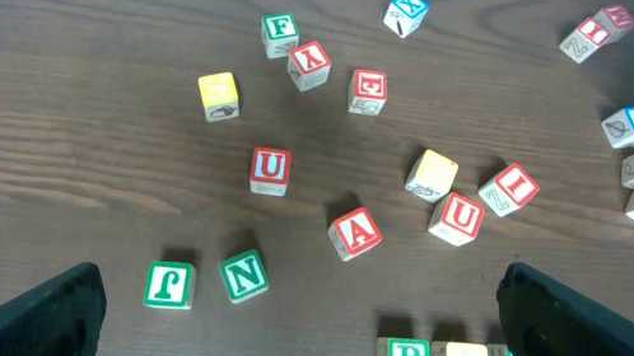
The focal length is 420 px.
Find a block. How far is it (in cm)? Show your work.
Pixel: (353, 230)
Edges: (334, 244), (373, 223)
Size in pixels = sqrt((373 - 334)^2 + (244 - 223)^2) = 44 px
True size: about 3.5 cm
Depth = focal length * true size / size in pixels = 420 * 3.5 / 44 = 33.4 cm
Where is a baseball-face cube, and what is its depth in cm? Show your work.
Pixel: (311, 64)
Edges: (288, 73), (329, 58)
Size in pixels = sqrt((329 - 288)^2 + (73 - 58)^2) = 44 px
True size: about 4.1 cm
Depth = focal length * true size / size in pixels = 420 * 4.1 / 44 = 39.1 cm
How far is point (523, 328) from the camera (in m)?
0.081
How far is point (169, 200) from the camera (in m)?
0.346
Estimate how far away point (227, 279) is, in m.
0.295
